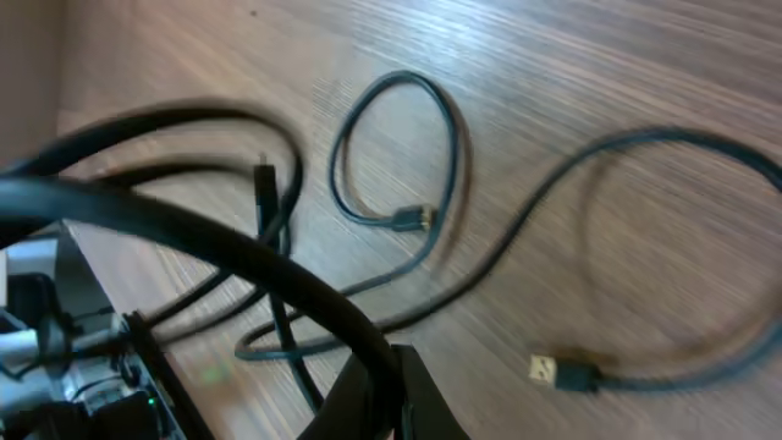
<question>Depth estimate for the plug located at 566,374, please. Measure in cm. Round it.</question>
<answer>20 cm or so.</answer>
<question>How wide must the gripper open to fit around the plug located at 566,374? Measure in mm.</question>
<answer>Probably around 16 mm.</answer>
